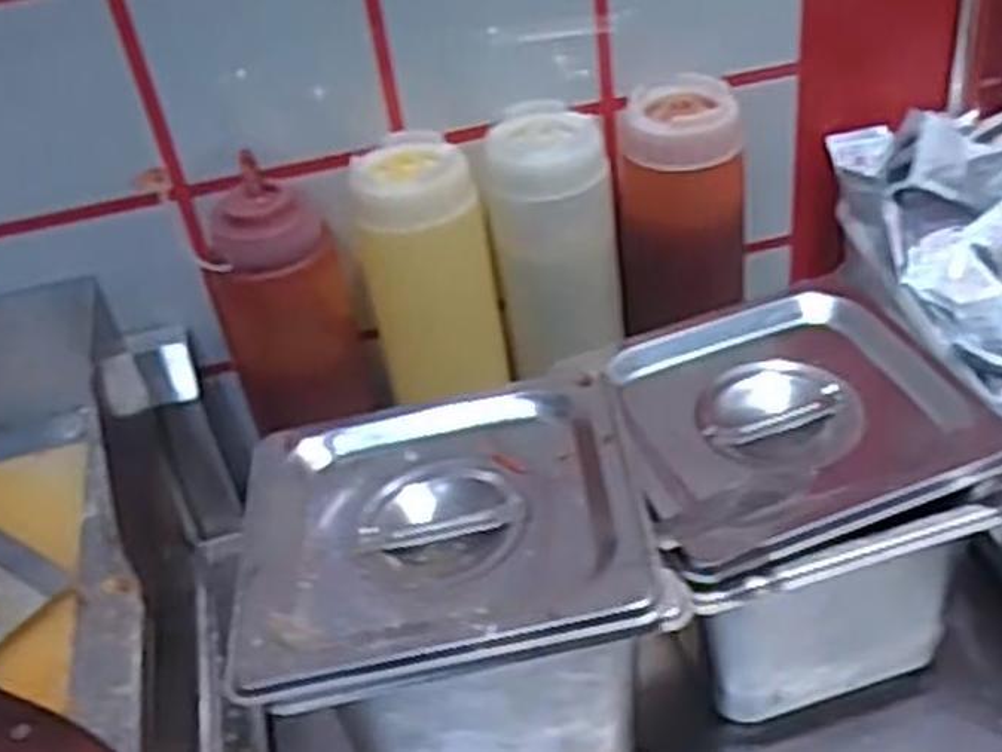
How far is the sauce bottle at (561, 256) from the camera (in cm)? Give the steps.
Edges: (534, 100), (576, 355)
Physical size ~ 14.6 cm
Size in pixels = sqrt((576 - 534)**2 + (355 - 100)**2) = 258 px
Focal length ~ 1180 px
Distance = focal length * physical size / size in pixels = 1180 * 14.6 / 258 = 66.8 cm
